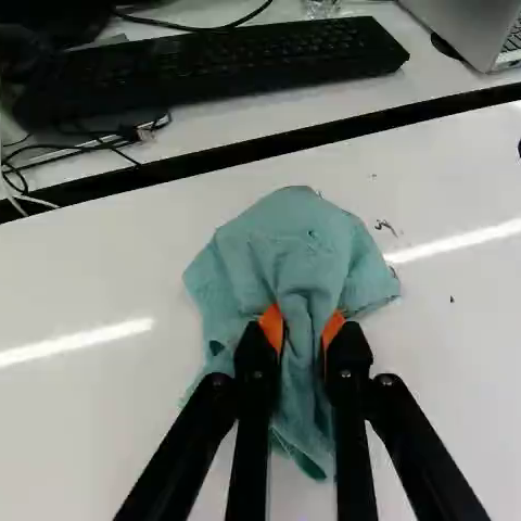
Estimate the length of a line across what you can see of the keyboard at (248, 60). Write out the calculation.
Actual size ~ 43.5 cm
Endpoints: (22, 93), (394, 39)
Size in the image = sqrt((394 - 22)**2 + (93 - 39)**2) = 376 px
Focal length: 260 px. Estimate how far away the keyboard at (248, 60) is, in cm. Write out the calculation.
Depth = focal length * actual size / size in the image = 260 * 43.5 / 376 = 30.1 cm
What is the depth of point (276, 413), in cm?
12.2
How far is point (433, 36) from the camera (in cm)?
35.7
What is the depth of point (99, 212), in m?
0.253
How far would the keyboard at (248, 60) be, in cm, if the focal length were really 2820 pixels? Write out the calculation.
Depth = focal length * actual size / size in the image = 2820 * 43.5 / 376 = 326.2 cm
